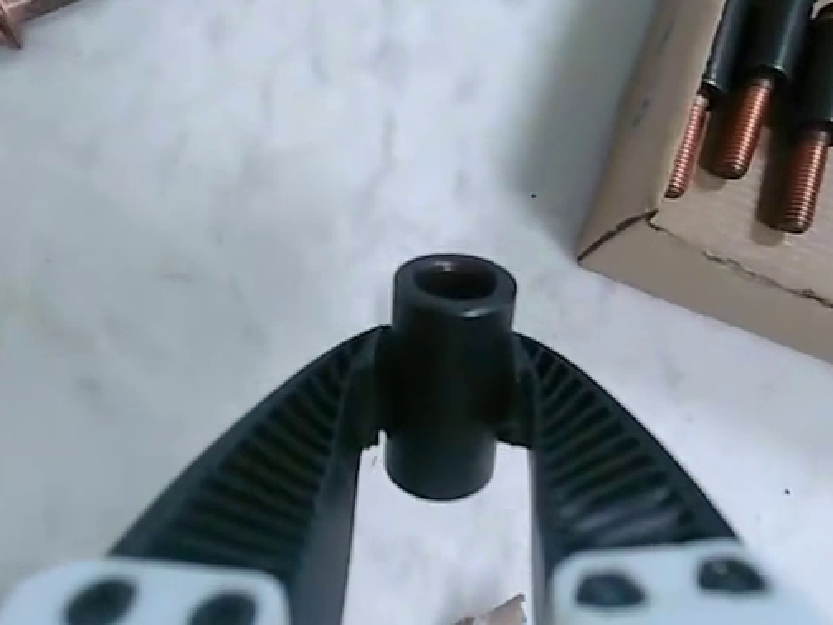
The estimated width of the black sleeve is 0.9 inches.
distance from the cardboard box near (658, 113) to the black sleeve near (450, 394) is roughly 3.8 inches
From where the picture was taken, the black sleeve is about 4.7 inches away.
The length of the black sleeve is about 1.7 inches.
